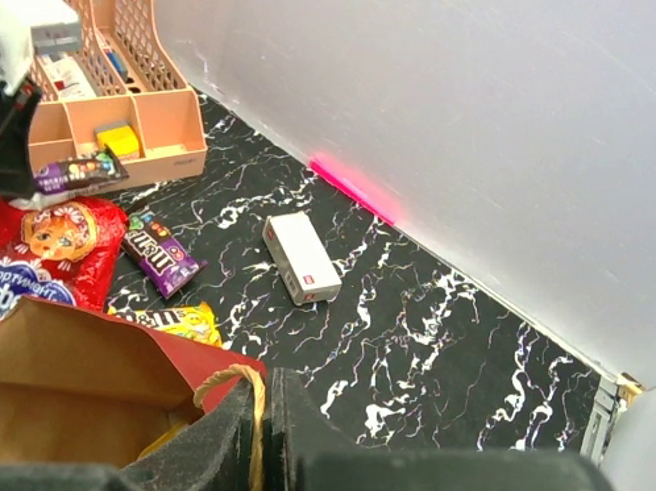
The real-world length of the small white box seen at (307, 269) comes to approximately 12.0cm.
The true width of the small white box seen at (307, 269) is 6.2cm.
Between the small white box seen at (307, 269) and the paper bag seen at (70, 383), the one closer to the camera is the paper bag.
